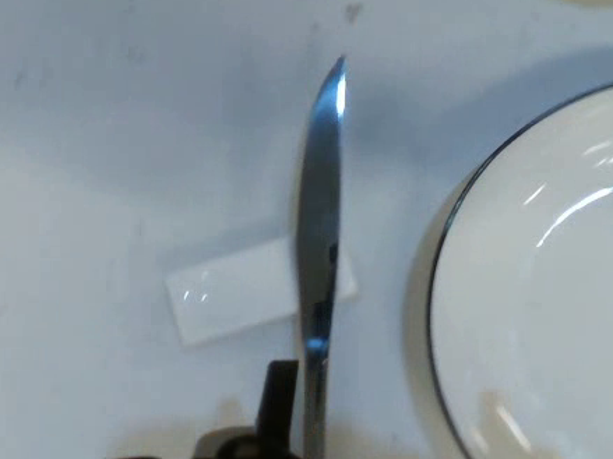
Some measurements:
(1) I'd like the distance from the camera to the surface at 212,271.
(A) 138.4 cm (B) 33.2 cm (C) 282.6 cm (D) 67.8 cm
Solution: (B) 33.2 cm
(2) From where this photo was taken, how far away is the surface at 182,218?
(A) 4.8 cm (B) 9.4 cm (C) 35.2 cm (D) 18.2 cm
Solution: (C) 35.2 cm
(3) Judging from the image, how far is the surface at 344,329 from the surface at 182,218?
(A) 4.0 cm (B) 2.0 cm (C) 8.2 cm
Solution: (C) 8.2 cm
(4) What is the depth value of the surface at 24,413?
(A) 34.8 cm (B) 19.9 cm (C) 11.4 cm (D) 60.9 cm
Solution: (A) 34.8 cm
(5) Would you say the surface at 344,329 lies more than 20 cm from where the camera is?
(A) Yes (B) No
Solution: (A) Yes
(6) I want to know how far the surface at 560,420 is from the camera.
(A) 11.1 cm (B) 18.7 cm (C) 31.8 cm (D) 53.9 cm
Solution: (C) 31.8 cm
